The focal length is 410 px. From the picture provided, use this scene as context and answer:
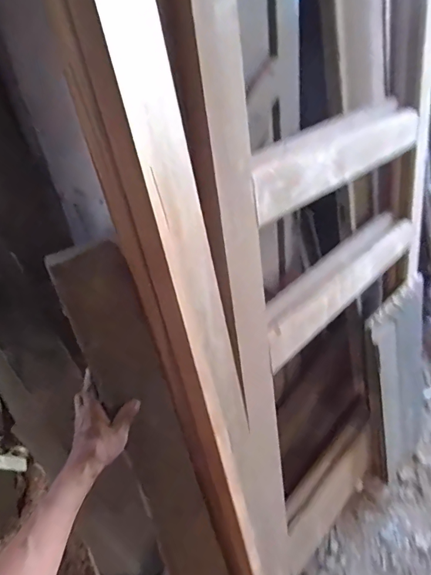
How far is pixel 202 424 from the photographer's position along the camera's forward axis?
66.2cm

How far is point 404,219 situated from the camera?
1.30 metres

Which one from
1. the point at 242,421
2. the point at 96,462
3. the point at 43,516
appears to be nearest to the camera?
the point at 43,516

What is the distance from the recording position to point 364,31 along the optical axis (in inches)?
43.84

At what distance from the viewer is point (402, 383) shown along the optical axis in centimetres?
146.8

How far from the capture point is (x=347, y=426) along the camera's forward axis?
4.512 ft

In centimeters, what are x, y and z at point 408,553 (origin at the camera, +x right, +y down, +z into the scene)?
(63.6, 87.5, 131.0)

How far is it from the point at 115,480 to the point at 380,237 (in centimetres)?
107.0

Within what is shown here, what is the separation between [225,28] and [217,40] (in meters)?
0.03

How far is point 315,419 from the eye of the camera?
1.50 metres

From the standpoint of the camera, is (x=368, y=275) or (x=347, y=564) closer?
(x=368, y=275)

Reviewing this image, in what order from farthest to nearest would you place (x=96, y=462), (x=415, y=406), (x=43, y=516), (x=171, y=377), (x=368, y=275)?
(x=415, y=406) → (x=368, y=275) → (x=171, y=377) → (x=96, y=462) → (x=43, y=516)

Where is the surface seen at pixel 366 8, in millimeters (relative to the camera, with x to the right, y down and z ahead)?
(393, -724, 1107)

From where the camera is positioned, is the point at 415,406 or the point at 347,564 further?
the point at 415,406

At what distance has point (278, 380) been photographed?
139.2cm

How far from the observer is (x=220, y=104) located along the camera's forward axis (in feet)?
1.99

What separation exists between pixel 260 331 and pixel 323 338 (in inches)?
26.47

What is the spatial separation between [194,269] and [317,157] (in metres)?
0.39

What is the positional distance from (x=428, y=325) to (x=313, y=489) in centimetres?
119.5

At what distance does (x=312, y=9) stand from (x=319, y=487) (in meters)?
1.30

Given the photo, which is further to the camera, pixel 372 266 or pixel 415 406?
pixel 415 406

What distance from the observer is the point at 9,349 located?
0.79 m

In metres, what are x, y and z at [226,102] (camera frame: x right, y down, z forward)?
(0.017, -0.269, 0.617)
